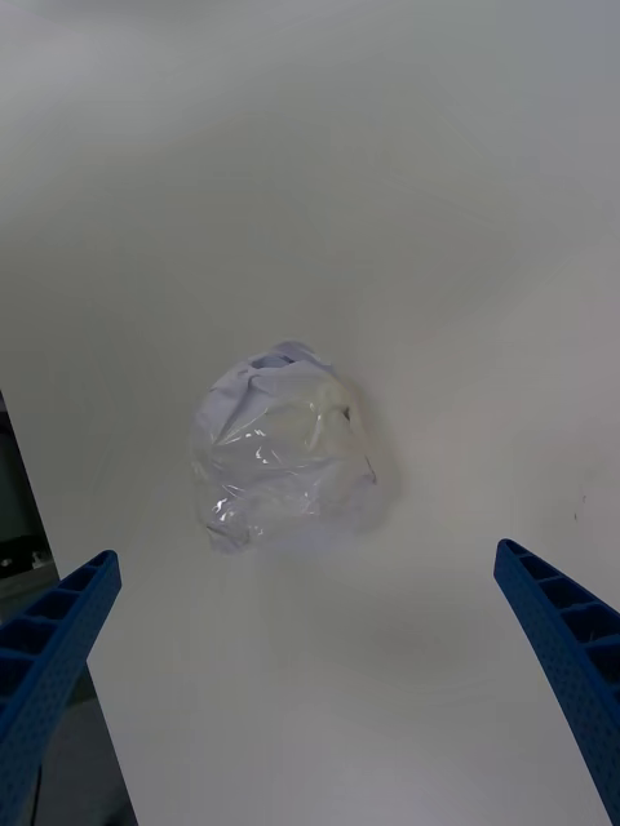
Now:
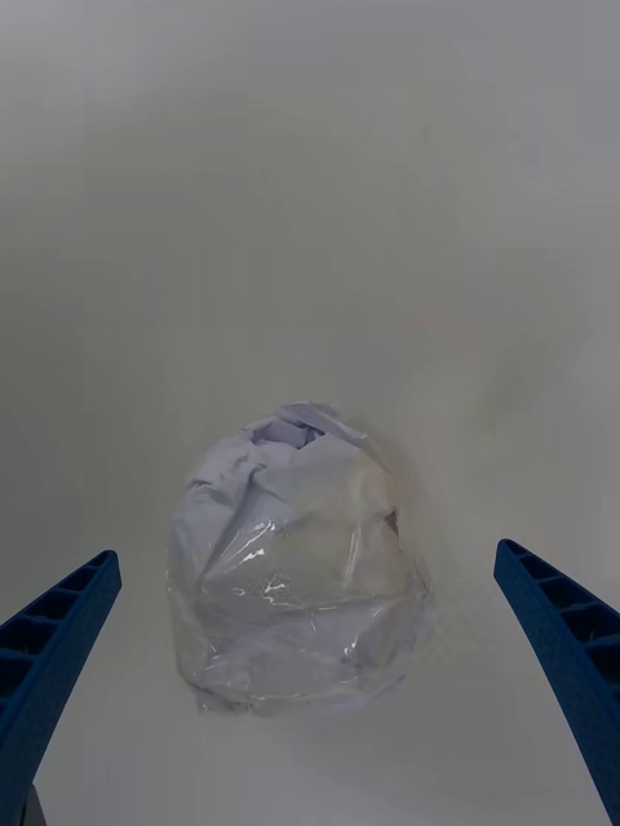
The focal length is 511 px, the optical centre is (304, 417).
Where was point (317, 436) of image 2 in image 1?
[296, 361]
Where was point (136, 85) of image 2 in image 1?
[167, 120]
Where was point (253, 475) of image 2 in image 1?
[251, 380]
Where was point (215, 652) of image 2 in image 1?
[223, 497]
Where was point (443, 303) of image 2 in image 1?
[398, 281]
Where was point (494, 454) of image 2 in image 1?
[435, 393]
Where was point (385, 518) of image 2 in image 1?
[341, 410]
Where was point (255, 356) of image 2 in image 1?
[255, 322]
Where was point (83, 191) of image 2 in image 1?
[126, 199]
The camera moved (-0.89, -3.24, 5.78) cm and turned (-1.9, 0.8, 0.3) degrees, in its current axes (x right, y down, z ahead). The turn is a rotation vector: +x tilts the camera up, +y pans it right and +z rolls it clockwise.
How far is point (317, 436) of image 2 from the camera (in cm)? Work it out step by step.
Same point in image 1: (296, 361)
Lens distortion: small
Corrected for the turn = (296, 361) rotated by (1.9, -0.8, -0.3) degrees = (288, 344)
Disparity in y = 344 - 436 = -92 px
Pixels from centre = 344 - 417 = -73 px
Depth = (focal length * move down - pixels from centre * move ahead) / disparity = (511 * (-3.24) - (-73) * 5.78) / (-92) = (-1655.64 - (-421.94)) / (-92) = -1233.7 / (-92) = 13.4 cm
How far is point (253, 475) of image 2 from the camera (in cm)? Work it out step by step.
Same point in image 1: (251, 380)
Lens distortion: small
Corrected for the turn = (251, 380) rotated by (1.9, -0.8, -0.3) degrees = (243, 363)
Disparity in y = 363 - 475 = -112 px
Pixels from centre = 363 - 417 = -54 px
Depth = (focal length * move down - pixels from centre * move ahead) / disparity = (511 * (-3.24) - (-54) * 5.78) / (-112) = (-1655.64 - (-312.12)) / (-112) = -1343.52 / (-112) = 12.0 cm
